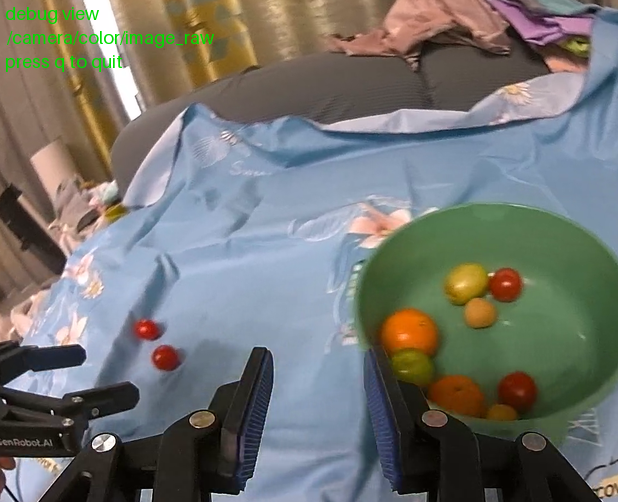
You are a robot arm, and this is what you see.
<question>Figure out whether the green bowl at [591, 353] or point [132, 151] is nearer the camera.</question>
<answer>The green bowl at [591, 353]</answer>
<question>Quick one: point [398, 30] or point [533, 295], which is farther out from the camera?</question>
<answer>Point [398, 30]</answer>
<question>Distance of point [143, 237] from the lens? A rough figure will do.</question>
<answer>Approximately 57 centimeters</answer>
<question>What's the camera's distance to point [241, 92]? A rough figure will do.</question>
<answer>Approximately 65 centimeters</answer>
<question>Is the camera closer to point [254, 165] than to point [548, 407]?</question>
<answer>No</answer>
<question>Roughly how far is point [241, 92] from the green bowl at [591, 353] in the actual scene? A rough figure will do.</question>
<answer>Approximately 72 centimeters</answer>
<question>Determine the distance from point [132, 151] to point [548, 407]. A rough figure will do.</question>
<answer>Approximately 89 centimeters</answer>
